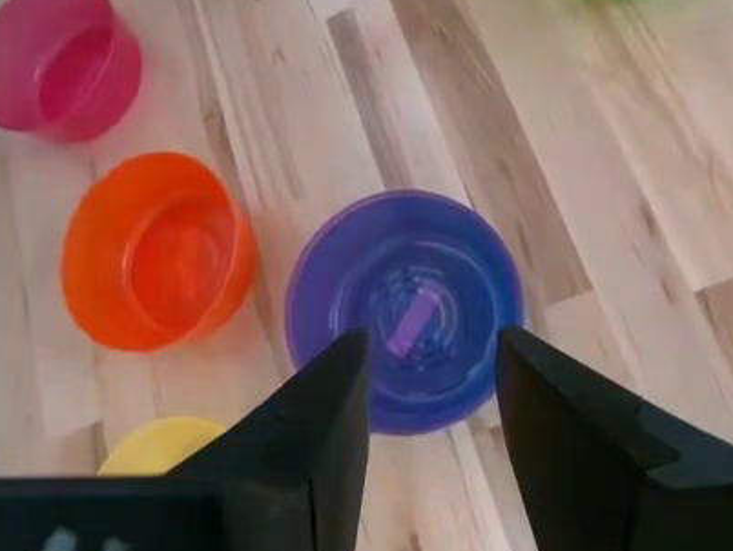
Moving straight along its axis, the tool tip reaches the level of the purple bowl at (405, 307) after 205 millimetres.
